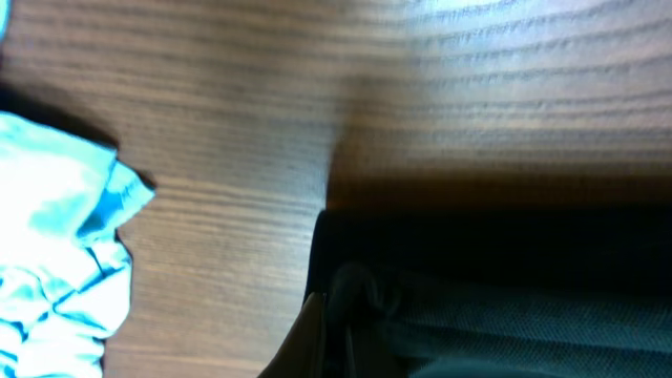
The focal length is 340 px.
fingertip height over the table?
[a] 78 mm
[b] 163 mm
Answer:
[a]
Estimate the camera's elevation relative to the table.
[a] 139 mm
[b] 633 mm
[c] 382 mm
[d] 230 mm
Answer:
[a]
